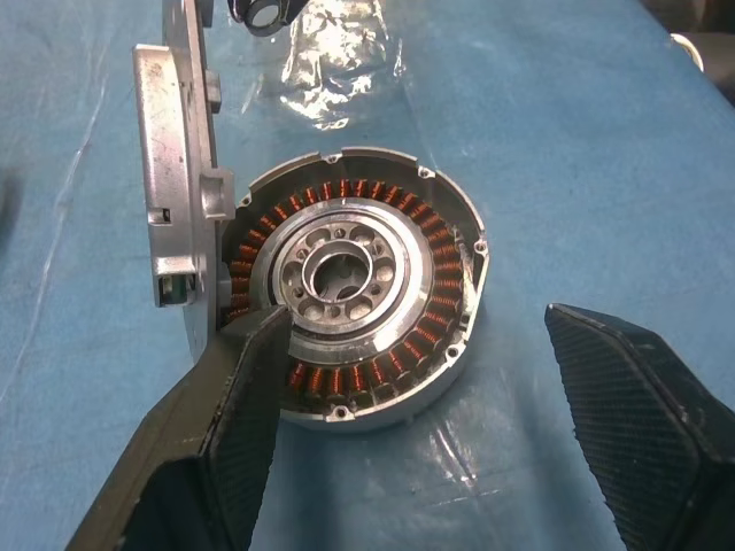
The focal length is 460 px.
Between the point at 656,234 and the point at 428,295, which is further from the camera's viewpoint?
the point at 656,234

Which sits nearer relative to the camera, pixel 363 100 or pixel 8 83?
pixel 363 100

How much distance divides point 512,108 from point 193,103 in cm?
14.9

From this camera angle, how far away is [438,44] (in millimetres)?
222

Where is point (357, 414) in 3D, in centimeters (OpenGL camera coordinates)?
(-0.3, -3.7, -12.1)

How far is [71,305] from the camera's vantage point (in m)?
0.19

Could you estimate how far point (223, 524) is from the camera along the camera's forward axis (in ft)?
0.21

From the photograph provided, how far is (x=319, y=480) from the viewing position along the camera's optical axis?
13.8 cm

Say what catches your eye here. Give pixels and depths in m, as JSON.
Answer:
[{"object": "lid", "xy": [176, 189], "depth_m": 0.093}]

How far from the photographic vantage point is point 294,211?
15.3cm

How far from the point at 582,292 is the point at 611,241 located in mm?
24

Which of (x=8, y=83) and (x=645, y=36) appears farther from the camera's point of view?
(x=8, y=83)

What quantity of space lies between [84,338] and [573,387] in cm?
17.7

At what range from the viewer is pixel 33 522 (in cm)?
14.8

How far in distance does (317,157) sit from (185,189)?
0.07 m

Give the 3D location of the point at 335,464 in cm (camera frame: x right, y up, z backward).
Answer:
(-1.1, -5.8, -14.0)

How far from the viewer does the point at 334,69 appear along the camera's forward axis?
226 millimetres

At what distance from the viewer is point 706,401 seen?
0.210ft
